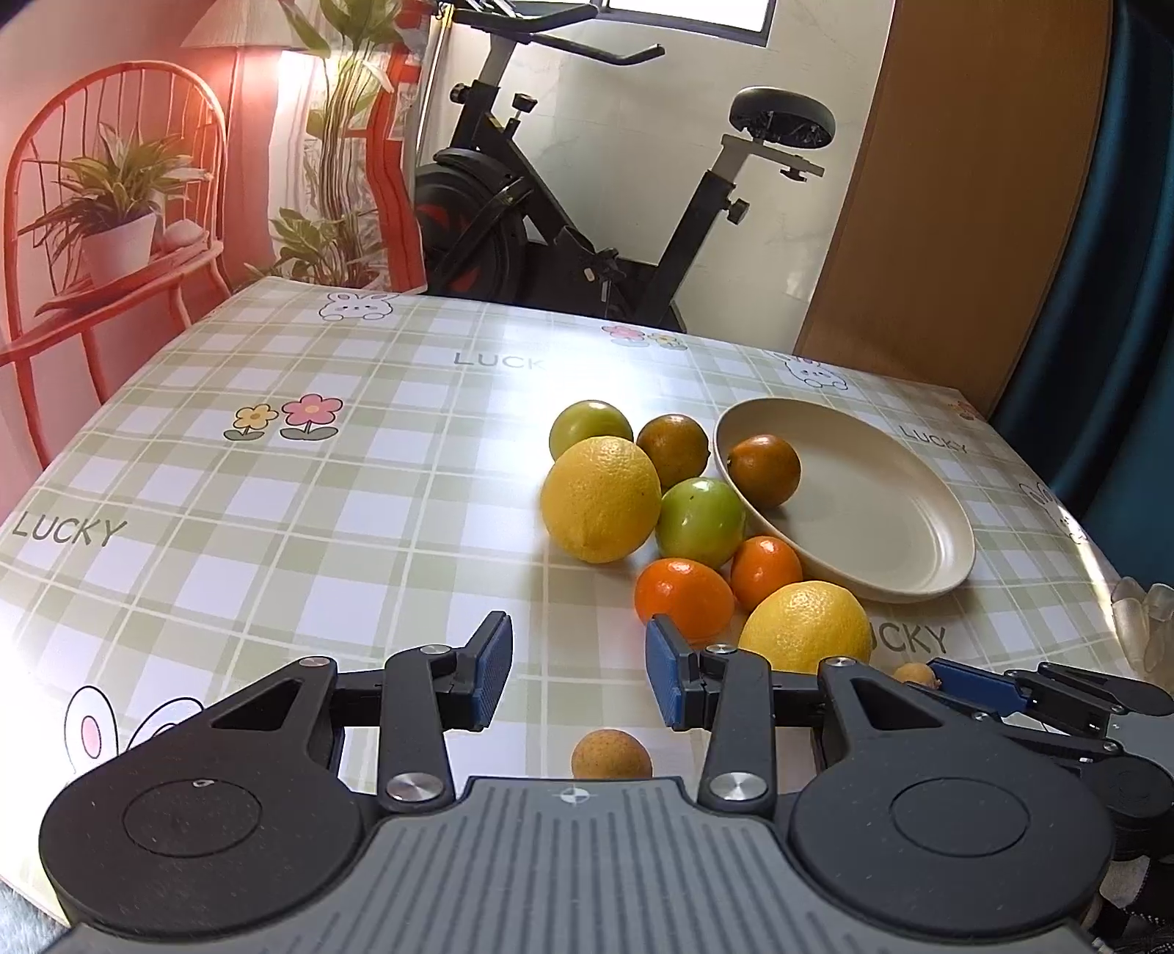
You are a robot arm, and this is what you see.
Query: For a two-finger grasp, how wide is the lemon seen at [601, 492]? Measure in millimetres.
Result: 56 mm
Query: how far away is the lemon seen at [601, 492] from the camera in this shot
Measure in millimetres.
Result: 234 mm
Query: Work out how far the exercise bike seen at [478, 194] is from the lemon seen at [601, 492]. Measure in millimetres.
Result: 1096 mm
